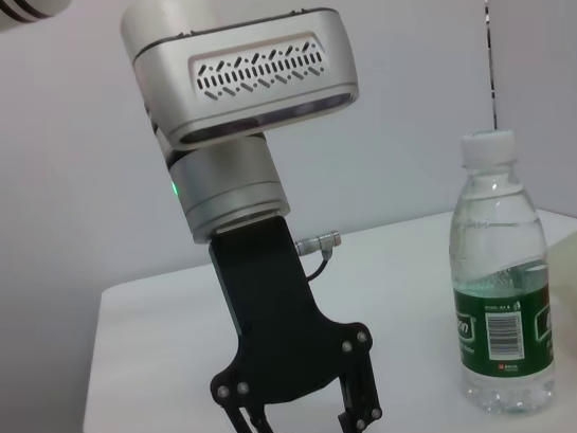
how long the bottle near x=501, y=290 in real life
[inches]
6.9
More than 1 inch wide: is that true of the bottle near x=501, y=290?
Yes.
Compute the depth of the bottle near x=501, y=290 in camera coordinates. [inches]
15.4
